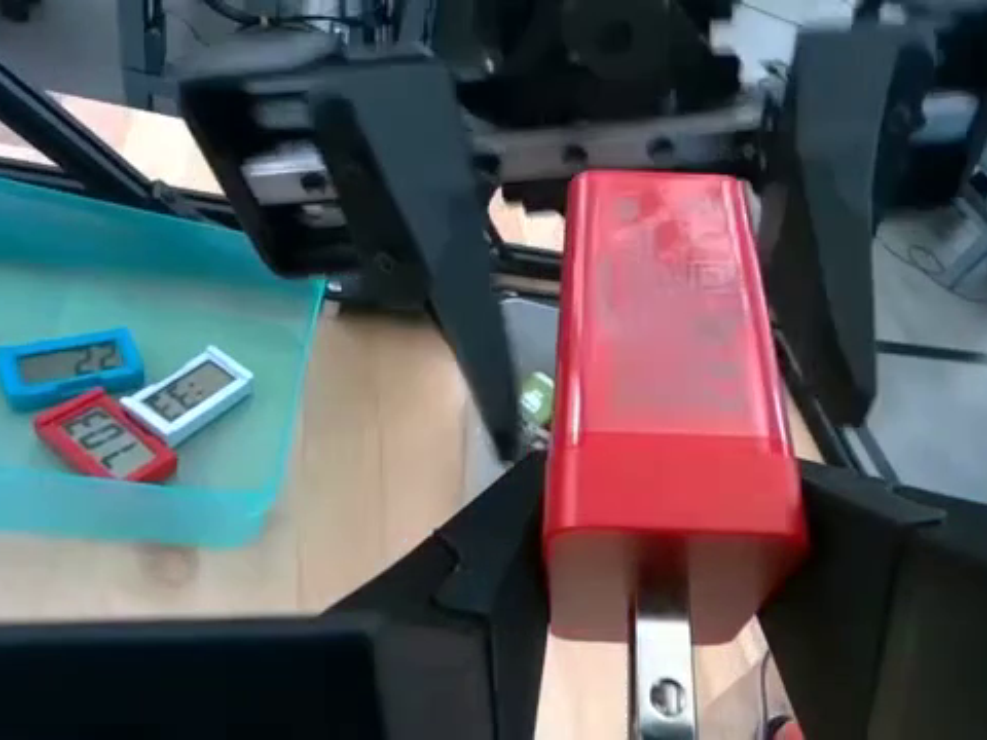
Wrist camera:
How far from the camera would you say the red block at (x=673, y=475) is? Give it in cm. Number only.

7.0

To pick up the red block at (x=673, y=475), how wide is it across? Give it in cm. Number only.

2.6

